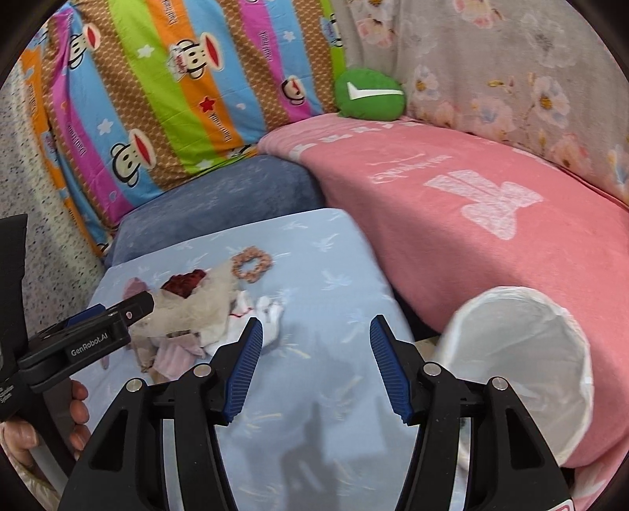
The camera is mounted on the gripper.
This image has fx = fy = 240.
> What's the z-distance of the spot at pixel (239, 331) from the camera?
I'd estimate 292mm.
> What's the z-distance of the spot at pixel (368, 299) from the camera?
I'd estimate 319mm.
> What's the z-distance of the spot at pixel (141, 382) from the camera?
I'd estimate 62mm.
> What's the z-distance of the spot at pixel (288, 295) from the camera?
I'd estimate 346mm.
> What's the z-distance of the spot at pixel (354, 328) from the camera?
I'd estimate 289mm.
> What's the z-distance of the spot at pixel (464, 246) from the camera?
I'd estimate 333mm.
